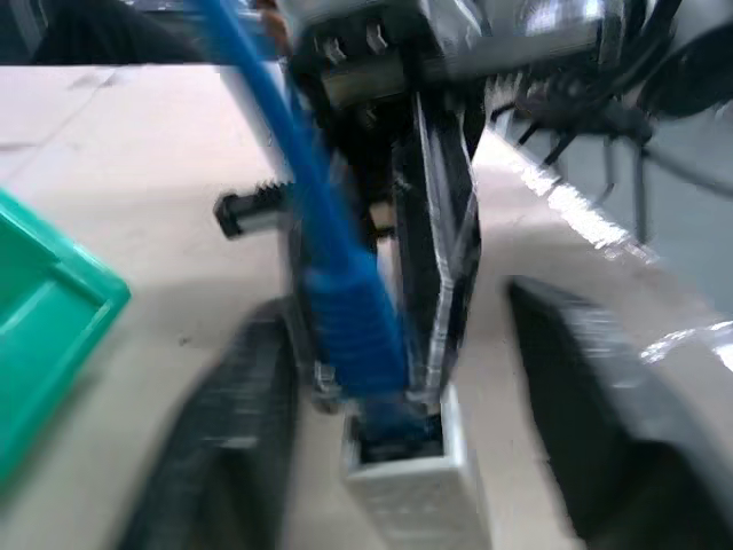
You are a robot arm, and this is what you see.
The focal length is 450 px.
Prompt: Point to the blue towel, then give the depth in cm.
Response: I can't see the blue towel here.

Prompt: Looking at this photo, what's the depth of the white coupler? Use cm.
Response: I'd say 7.9 cm.

